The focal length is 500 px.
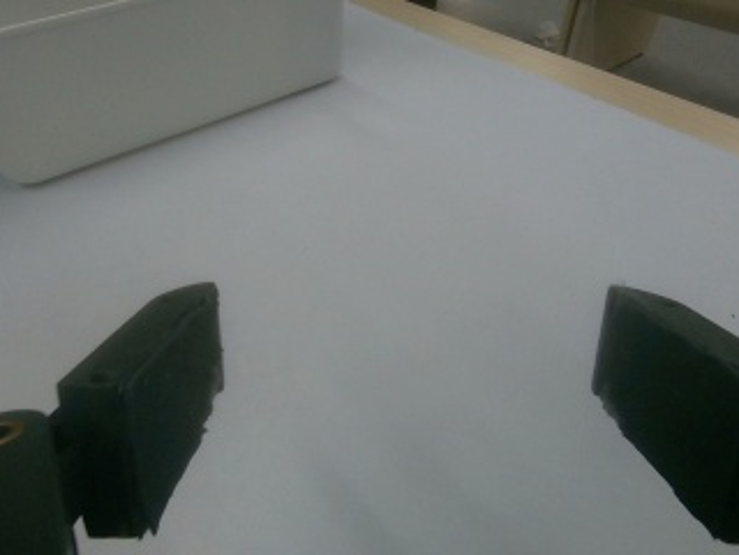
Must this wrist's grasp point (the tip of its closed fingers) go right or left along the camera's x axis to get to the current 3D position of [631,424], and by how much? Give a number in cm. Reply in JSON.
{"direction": "right", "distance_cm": 3.9}

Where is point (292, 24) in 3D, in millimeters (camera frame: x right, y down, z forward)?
(-56, -183, 361)

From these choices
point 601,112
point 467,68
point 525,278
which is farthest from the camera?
point 467,68

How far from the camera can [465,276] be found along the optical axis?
0.262 m

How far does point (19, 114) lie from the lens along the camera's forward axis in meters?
0.291

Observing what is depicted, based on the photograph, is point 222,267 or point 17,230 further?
point 17,230

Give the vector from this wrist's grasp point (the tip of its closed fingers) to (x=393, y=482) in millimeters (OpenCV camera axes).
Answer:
(2, 70, 76)

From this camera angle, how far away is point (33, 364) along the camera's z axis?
8.96 inches

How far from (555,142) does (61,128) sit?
0.325m

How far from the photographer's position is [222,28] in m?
0.332

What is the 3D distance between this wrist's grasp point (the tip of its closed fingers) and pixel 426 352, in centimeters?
12.2

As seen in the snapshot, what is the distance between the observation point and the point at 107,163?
1.118ft

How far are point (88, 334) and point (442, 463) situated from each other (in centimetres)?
17.5

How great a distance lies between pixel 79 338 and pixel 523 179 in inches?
10.50

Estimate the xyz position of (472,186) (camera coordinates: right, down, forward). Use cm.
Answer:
(6.4, -5.7, 31.6)

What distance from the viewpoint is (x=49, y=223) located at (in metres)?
0.298

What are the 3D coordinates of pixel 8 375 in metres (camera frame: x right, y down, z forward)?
(-0.164, 0.044, 0.223)

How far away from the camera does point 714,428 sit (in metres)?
0.070

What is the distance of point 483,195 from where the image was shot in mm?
309

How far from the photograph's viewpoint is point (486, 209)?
0.300 m

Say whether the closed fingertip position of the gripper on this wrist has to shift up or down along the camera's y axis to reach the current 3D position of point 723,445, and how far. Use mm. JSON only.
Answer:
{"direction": "down", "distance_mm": 16}

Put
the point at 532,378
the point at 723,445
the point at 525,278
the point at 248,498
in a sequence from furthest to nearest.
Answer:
1. the point at 525,278
2. the point at 532,378
3. the point at 248,498
4. the point at 723,445

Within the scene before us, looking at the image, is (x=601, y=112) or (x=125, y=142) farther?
(x=601, y=112)

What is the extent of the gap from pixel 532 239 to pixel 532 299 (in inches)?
1.79

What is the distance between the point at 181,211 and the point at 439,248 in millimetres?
157

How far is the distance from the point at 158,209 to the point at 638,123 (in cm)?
33.8
